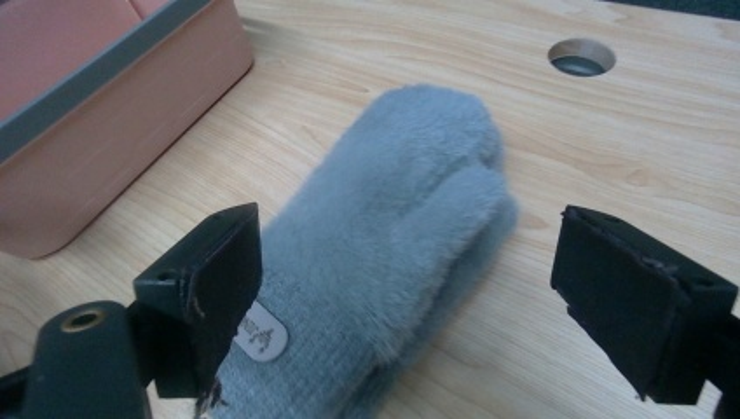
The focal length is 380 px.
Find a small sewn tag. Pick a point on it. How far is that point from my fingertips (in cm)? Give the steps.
Where the fingertips would meet: pixel (399, 231), depth ≈ 11.2 cm
Small sewn tag: pixel (260, 337), depth ≈ 14.5 cm
Forward = object depth - fingertip depth = 14.5 - 11.2 = 3.3 cm
Right of the fingertips ≈ -5.0 cm
Down from the fingertips ≈ 4.3 cm
Straight-line distance = √(forward² + right² + down²) = √(3.3² + (-5.0)² + 4.3²) = 7.4 cm
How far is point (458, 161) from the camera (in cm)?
19.9
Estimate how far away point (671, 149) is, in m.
0.246
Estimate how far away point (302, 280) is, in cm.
16.4
